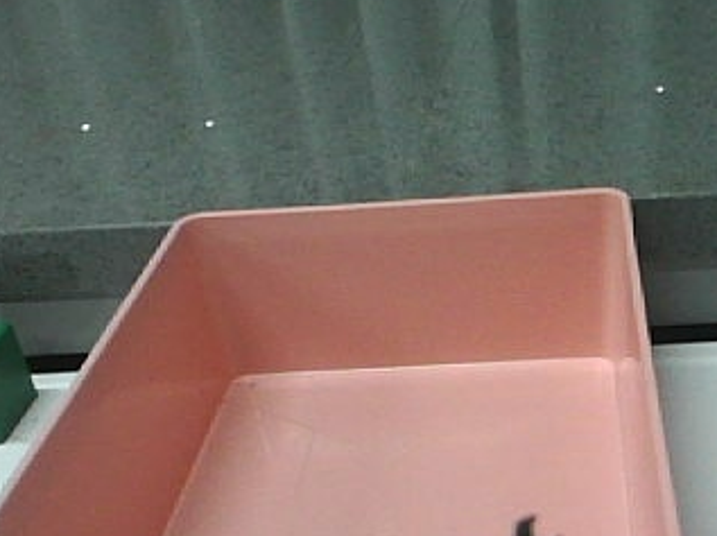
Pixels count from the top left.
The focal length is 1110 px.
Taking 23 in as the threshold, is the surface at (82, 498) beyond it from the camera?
No.

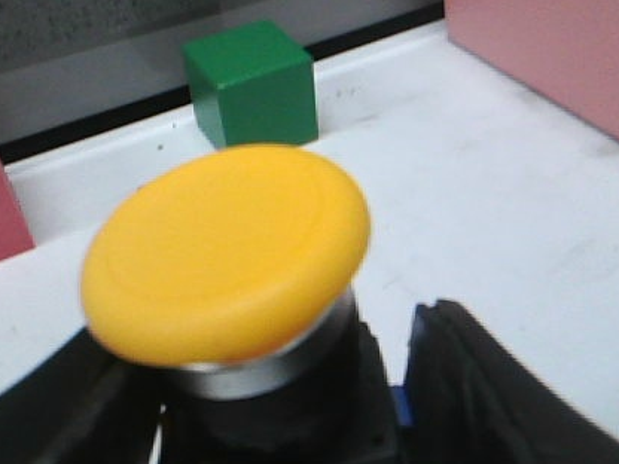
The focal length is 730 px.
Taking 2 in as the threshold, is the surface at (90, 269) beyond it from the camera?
Yes.

